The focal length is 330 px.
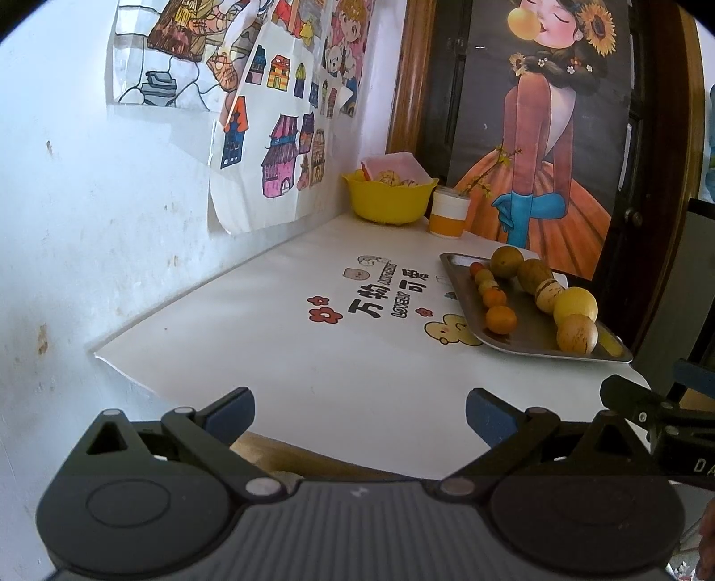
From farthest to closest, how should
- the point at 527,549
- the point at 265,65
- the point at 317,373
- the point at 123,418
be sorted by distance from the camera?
the point at 265,65 → the point at 317,373 → the point at 123,418 → the point at 527,549

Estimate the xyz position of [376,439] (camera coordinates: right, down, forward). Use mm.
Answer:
(10, 74, 180)

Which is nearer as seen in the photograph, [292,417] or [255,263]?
[292,417]

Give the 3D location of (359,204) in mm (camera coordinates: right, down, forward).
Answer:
(0, -228, 687)

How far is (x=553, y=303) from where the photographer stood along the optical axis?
1.191 feet

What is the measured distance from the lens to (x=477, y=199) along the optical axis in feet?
3.192

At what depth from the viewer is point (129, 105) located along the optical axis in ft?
0.525

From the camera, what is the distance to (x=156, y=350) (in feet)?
0.677

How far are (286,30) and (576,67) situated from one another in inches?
39.13

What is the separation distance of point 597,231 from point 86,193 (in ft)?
4.123

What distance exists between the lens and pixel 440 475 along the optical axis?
0.524 ft

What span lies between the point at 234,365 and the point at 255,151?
10.21 inches

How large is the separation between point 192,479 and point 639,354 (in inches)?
45.73

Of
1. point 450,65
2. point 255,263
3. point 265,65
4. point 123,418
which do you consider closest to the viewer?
point 123,418

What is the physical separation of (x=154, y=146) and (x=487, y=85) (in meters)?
1.006

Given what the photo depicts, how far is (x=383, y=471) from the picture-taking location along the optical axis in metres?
0.159

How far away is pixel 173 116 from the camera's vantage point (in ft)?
0.685

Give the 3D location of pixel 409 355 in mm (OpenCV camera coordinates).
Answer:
(41, 37, 265)

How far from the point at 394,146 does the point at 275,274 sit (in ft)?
1.879

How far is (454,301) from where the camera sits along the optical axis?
384 millimetres

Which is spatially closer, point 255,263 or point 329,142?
point 255,263

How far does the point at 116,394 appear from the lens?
0.663ft

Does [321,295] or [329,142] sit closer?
[321,295]
